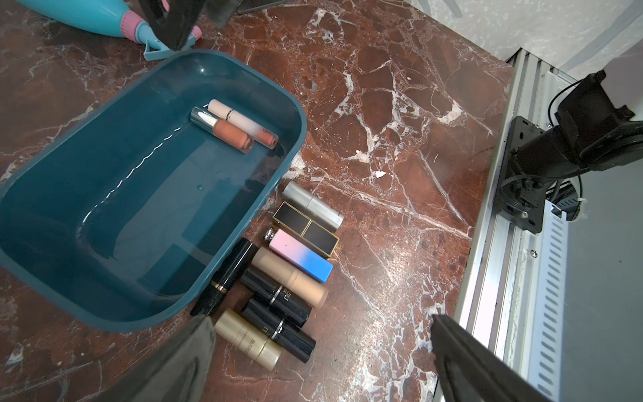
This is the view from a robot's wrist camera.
> How long is the gold lipstick, measured along its longest visible side? A rough figure will do.
0.06 m
> Which of these two is further from the camera: the storage box, the gold lipstick?
the storage box
